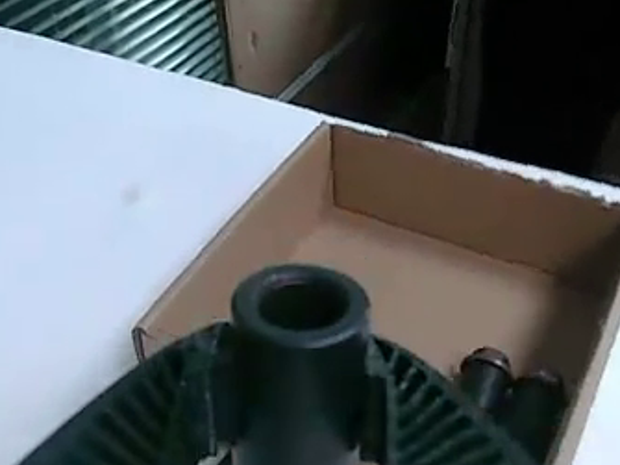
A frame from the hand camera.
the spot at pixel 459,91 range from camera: 1238 millimetres.
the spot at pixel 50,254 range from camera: 406 millimetres.
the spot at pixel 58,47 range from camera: 568 millimetres.
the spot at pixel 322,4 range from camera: 1443 millimetres.
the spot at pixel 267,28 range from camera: 1298 millimetres.
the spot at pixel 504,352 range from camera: 350 millimetres.
